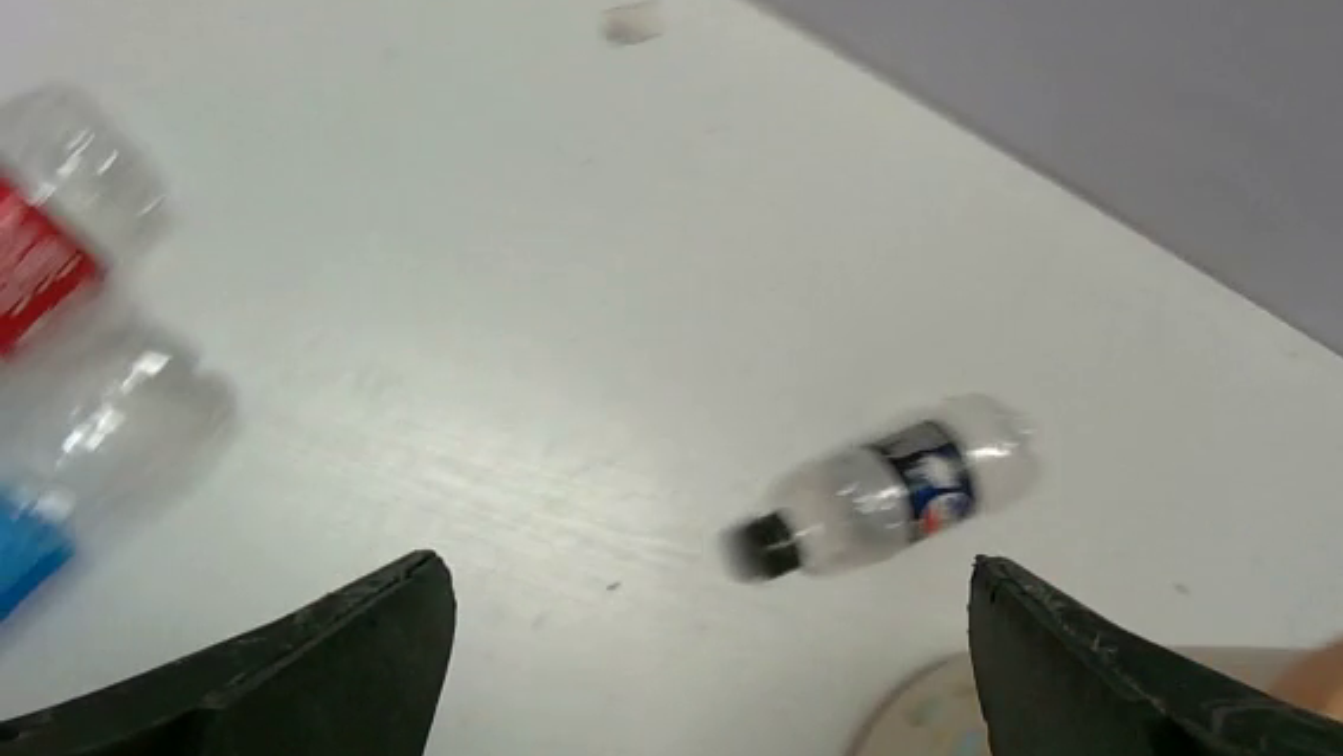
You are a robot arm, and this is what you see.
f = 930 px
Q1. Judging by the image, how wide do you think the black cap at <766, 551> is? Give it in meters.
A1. 0.028 meters or so.

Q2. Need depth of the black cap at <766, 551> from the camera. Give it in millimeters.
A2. I'd say 443 millimeters.

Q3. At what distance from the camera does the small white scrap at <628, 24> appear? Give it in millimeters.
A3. 476 millimeters from the camera.

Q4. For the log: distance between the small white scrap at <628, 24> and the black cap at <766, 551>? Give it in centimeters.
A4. The distance is about 27.8 centimeters.

